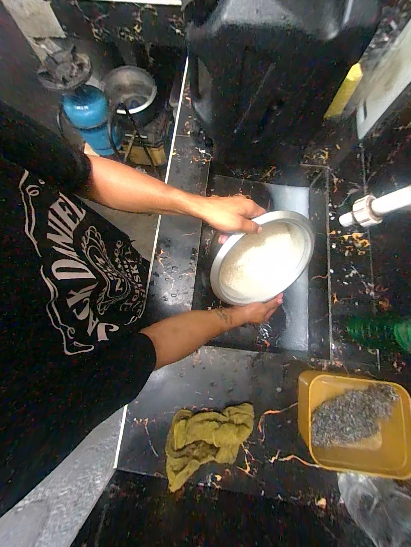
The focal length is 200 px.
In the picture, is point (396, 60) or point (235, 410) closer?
point (235, 410)

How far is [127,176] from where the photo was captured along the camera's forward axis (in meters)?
0.342

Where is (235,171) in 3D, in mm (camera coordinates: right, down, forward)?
(96, -333, 636)

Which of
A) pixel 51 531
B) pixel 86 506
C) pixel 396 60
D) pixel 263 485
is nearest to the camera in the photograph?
pixel 51 531

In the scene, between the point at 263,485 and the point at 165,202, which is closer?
the point at 165,202

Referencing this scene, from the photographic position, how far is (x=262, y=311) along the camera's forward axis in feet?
1.642

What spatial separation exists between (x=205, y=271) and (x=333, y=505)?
574 millimetres

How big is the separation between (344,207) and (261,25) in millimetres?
430

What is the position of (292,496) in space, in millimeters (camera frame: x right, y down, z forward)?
(179, 461, 404)

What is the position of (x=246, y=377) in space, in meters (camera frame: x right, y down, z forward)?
(0.096, 0.239, 0.451)

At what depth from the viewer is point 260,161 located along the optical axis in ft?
1.955

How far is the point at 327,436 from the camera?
15.57 inches

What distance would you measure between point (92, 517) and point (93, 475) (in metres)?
0.100

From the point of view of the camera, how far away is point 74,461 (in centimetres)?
44.1

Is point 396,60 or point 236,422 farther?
point 396,60

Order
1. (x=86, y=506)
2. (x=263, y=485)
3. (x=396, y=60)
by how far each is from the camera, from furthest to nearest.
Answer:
(x=396, y=60), (x=263, y=485), (x=86, y=506)

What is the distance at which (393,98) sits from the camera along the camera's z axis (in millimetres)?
494

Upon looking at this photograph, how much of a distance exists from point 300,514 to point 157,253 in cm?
61.9

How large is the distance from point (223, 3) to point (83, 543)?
2.724 feet

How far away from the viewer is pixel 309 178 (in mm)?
632

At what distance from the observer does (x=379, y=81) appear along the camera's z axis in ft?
1.694

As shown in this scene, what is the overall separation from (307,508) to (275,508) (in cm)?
6.8

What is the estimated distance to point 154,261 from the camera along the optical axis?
1.694 feet
